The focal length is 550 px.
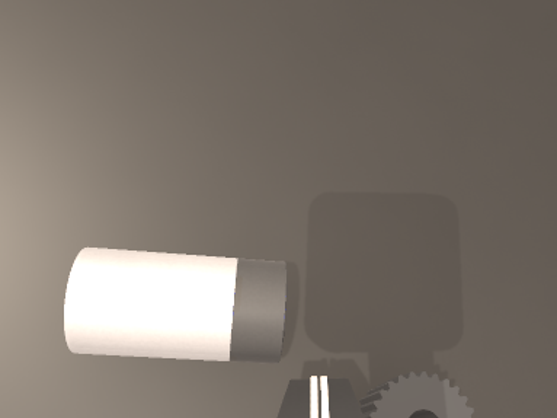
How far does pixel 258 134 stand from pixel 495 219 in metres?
0.080

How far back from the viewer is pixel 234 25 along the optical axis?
0.636 ft

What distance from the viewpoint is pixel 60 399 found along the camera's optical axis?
14.0cm

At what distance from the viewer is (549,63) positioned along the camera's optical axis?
199 mm

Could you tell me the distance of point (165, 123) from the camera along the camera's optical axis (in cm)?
17.6

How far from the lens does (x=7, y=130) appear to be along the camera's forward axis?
170mm

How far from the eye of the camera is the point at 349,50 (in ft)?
0.635

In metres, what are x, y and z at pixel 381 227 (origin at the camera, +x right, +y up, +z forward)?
(0.032, -0.006, 0.166)

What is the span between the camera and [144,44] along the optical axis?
0.187 metres

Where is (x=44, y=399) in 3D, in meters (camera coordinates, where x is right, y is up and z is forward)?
(-0.059, -0.048, 0.140)

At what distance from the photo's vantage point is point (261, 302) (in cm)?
12.8

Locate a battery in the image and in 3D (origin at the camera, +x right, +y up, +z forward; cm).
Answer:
(175,306), at (-2.3, -2.2, 12.6)
